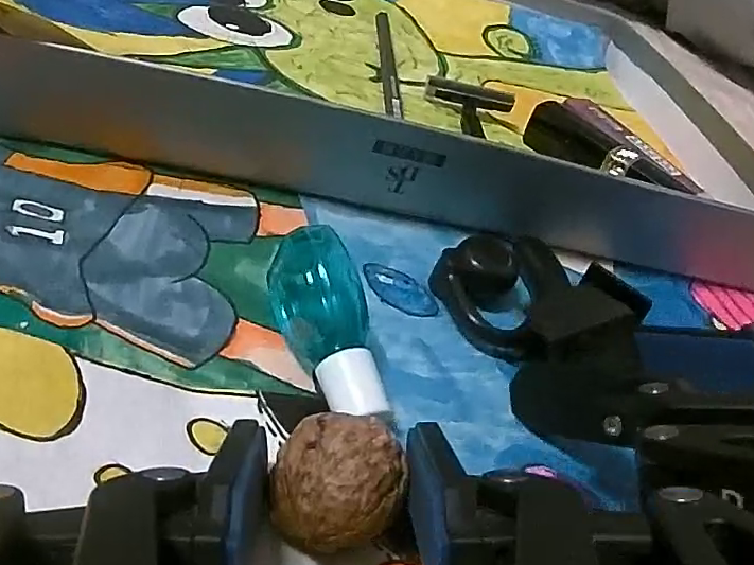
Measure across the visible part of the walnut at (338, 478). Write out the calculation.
Physical size ≈ 2.7 cm
Endpoints: (338, 415), (338, 550)
Size in pixels = 550 - 415 = 135 px
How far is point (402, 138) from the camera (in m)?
0.25
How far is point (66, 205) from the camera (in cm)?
22.5
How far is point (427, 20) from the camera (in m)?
0.44
